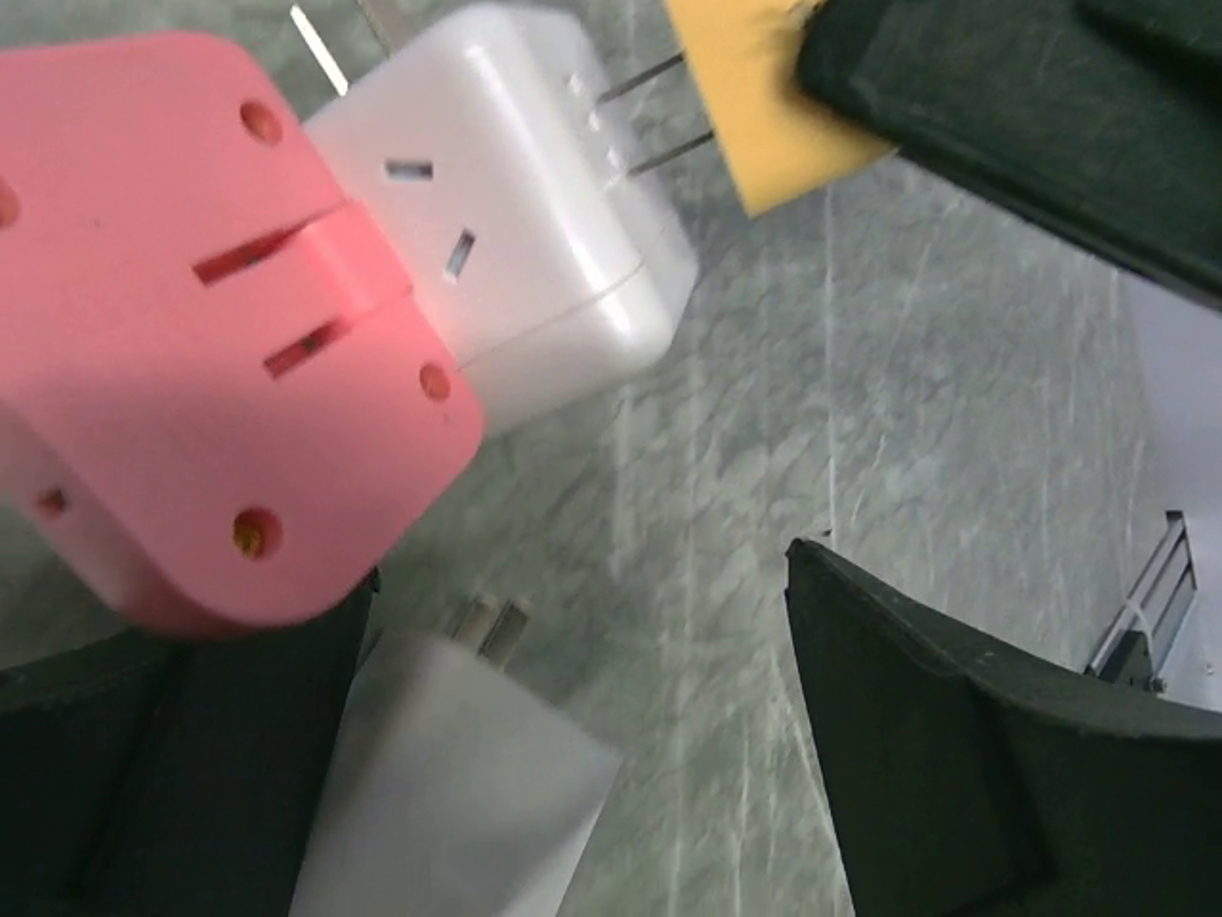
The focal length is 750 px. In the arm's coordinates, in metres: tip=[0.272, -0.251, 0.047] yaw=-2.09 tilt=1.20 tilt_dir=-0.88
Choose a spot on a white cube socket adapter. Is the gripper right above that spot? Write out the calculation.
White cube socket adapter: pixel (548, 258)
Going straight down, the gripper lands at: (483, 556)
Error right in the image ≈ -0.034 m, after correcting for the viewing angle (in raw pixels, the point is right of the landing spot)
Error up in the image ≈ 0.040 m
Image right, in the arm's axes = (cos(yaw), sin(yaw)) = (cos(-2.09), sin(-2.09)) = (-0.496, -0.868)
Image up, in the arm's axes = (-sin(yaw), cos(yaw)) = (0.868, -0.496)
Move = error right × image right + error up × image up = -0.034 × (-0.496, -0.868) + 0.040 × (0.868, -0.496) = (0.052, 0.010) m
New position = tip + move = (0.272, -0.251) + (0.052, 0.010) = (0.324, -0.241) m
Distance to move = √(0.052² + 0.010²) = 0.053 m
Lined up (within 0.02 m)? 0.053 ≥ 0.02, so no
